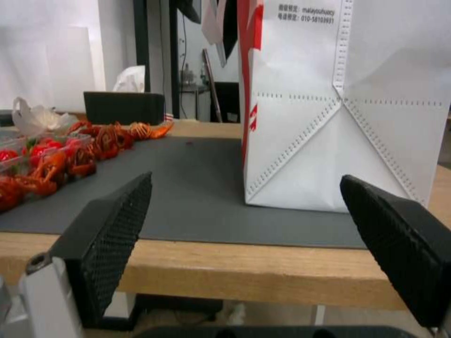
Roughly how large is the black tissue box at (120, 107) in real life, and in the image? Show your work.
Physical span ≈ 25.1 cm
Edge pixels: (85, 107), (164, 108)
Apparent span = √((164 - 85)² + (108 - 107)²) = 79 px
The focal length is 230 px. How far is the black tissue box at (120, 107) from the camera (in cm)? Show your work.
Depth = focal length · physical span / apparent span = 230 · 25.1 / 79 = 73.1 cm
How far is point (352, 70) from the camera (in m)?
0.23
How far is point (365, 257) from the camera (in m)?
0.19
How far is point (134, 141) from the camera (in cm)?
53.0
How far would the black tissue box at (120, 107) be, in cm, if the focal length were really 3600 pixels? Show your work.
Depth = focal length · physical span / apparent span = 3600 · 25.1 / 79 = 1143.8 cm
